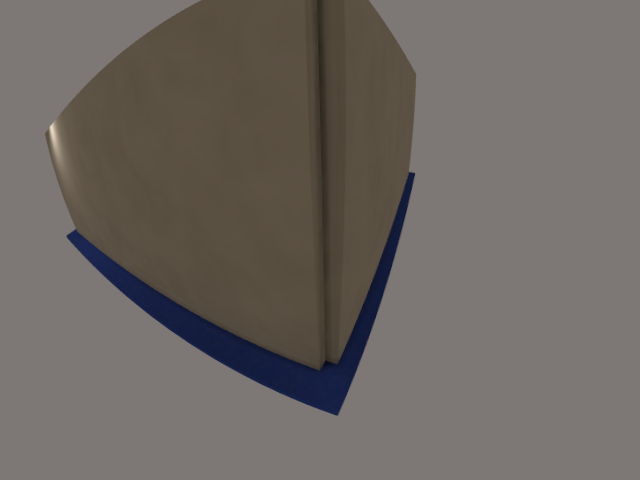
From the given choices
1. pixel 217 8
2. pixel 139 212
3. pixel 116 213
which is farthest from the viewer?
pixel 116 213

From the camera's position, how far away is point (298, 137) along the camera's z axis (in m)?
0.669

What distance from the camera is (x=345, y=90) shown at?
0.618 metres

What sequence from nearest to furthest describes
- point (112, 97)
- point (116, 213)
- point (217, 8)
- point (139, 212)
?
1. point (217, 8)
2. point (112, 97)
3. point (139, 212)
4. point (116, 213)

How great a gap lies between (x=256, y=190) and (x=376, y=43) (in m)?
0.805

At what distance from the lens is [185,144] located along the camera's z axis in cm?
85.5

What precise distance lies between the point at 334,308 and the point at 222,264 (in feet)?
1.892

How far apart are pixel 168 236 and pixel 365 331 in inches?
54.24

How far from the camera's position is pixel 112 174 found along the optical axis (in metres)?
1.268

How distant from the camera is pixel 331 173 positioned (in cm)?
77.8

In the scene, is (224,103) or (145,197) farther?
(145,197)

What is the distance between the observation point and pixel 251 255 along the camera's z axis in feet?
3.373

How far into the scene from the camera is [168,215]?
1.164m

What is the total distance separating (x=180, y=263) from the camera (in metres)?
1.378

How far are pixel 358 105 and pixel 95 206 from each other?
8.287 feet

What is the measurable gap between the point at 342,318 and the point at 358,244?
0.372m

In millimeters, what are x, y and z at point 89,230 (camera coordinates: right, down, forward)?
(-3022, -125, 2325)

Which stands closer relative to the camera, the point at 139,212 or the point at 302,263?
the point at 302,263

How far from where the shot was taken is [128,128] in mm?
960

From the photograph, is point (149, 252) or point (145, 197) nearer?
point (145, 197)

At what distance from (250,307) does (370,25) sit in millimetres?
1423

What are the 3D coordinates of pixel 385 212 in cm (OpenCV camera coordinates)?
(51.3, -21.5, 192.1)

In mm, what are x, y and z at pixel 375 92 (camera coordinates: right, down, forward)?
(238, -633, 936)
